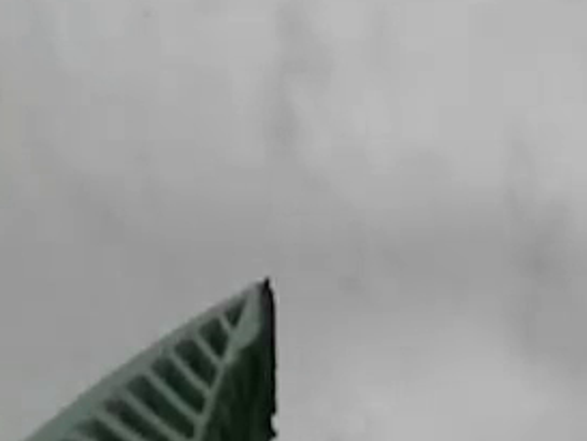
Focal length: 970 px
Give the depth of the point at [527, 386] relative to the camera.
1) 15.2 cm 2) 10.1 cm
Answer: 1
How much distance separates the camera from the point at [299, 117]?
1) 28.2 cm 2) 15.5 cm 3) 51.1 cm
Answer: 2
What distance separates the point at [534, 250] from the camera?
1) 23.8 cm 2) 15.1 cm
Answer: 2
